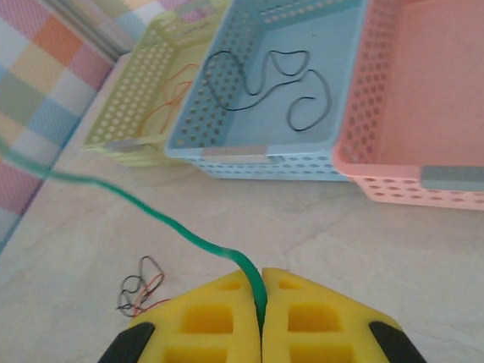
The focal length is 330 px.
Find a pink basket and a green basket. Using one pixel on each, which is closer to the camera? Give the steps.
Pink basket: pixel (434, 134), depth ≈ 30.9 cm
Green basket: pixel (129, 132), depth ≈ 56.7 cm
Comparison: 30.9 < 56.7
Answer: pink basket
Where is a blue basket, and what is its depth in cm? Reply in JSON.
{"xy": [223, 149], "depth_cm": 32.4}
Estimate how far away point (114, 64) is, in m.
0.90
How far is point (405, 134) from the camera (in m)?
0.33
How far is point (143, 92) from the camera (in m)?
0.59
